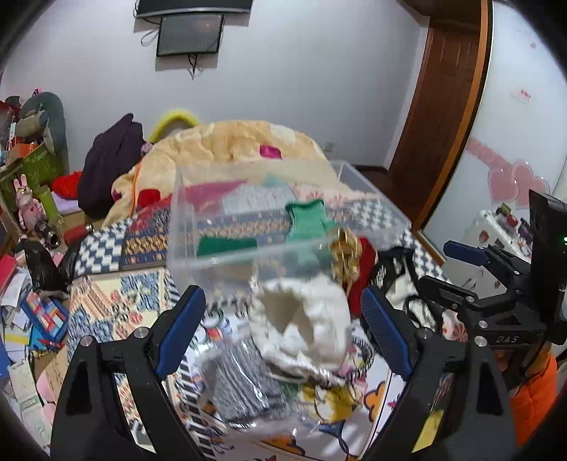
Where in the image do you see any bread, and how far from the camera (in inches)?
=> no bread in view
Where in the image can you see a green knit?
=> (x=307, y=216)
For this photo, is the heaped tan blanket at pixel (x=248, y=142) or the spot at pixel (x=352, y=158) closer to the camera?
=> the heaped tan blanket at pixel (x=248, y=142)
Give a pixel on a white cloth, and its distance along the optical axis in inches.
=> (x=312, y=326), 5.3 in
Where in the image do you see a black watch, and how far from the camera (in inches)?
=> not found
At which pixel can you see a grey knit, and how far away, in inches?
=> (x=245, y=383), 5.0 in
